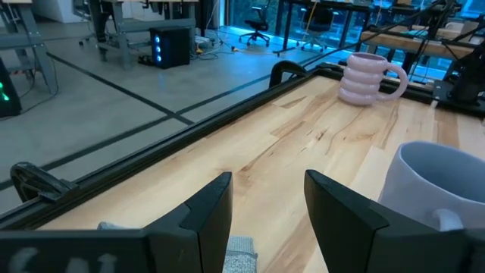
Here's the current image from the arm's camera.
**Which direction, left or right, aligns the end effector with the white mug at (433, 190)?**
Right.

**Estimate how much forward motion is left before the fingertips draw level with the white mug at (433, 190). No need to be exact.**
I'd say 7 centimetres.

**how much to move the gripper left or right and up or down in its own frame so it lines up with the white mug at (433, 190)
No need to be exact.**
Move 14 centimetres right and 5 centimetres down.

